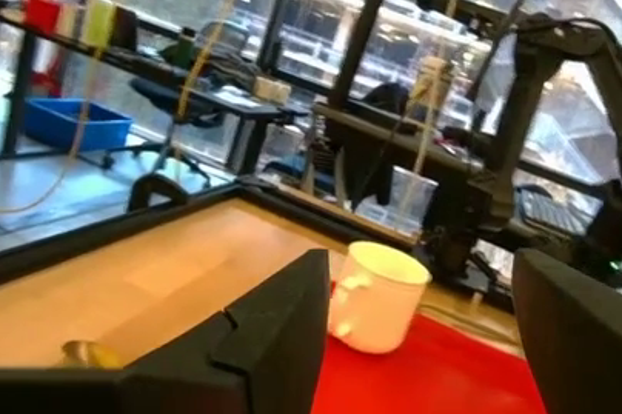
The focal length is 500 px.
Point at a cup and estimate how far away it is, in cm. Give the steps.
Pixel: (377, 296)
Edge pixels: (355, 348), (394, 249)
Span in pixels = √((394 - 355)² + (348 - 249)²) = 106 px
Physical span ≈ 11.5 cm
Distance = focal length · physical span / span in pixels = 500 · 11.5 / 106 = 54.2 cm
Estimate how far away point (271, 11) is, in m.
3.46
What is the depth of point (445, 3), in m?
1.38
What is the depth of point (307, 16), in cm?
348.6
